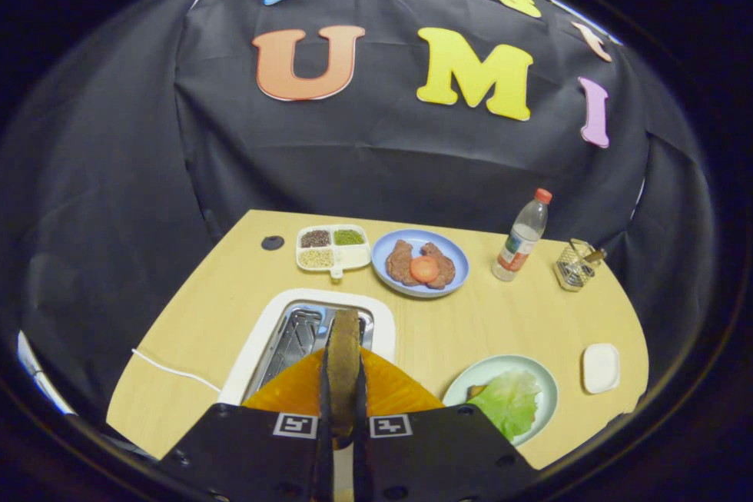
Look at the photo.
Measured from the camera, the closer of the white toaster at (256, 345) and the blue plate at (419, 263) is the white toaster.
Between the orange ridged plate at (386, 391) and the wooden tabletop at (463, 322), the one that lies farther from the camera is the wooden tabletop.
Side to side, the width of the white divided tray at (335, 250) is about 155 mm.
